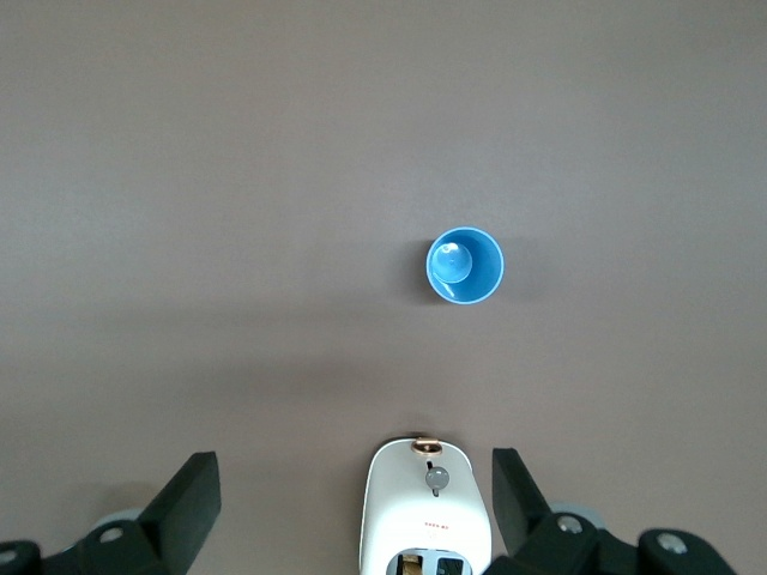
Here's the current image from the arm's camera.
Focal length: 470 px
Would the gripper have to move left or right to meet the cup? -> Right
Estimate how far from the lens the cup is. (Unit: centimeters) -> 58.1 cm
